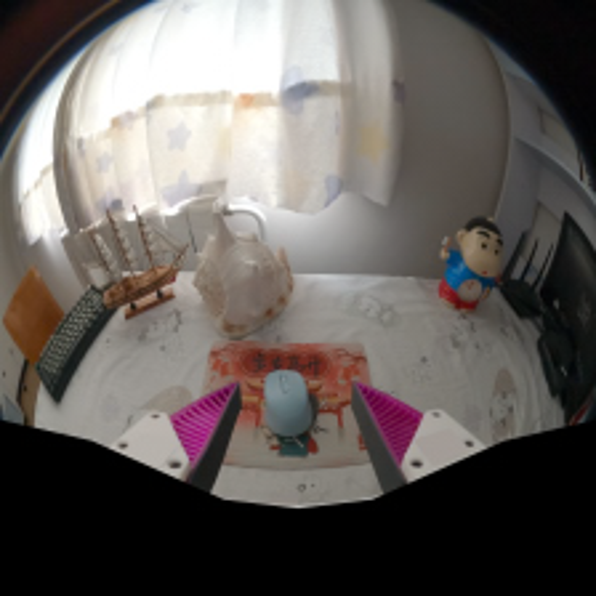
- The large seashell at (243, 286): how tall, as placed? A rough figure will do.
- Around 14 cm.
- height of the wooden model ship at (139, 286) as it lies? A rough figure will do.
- Around 18 cm.
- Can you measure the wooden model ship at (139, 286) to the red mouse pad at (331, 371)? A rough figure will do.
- Around 39 cm.
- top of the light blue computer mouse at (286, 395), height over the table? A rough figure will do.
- Around 5 cm.
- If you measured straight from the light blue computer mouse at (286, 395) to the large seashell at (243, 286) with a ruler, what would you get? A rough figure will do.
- Around 17 cm.
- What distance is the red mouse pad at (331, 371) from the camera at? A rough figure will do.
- Around 35 cm.
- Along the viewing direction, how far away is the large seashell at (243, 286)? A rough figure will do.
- Around 35 cm.
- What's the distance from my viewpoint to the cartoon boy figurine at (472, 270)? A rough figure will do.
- Around 37 cm.
